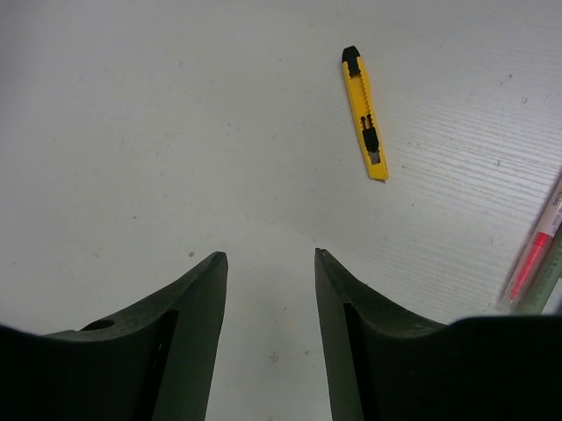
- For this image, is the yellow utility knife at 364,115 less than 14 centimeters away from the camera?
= no
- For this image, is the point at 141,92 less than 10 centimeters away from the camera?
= no
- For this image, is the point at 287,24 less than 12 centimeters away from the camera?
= no
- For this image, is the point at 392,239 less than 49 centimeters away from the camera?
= yes
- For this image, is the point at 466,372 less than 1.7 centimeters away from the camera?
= no
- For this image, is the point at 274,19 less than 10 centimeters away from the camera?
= no
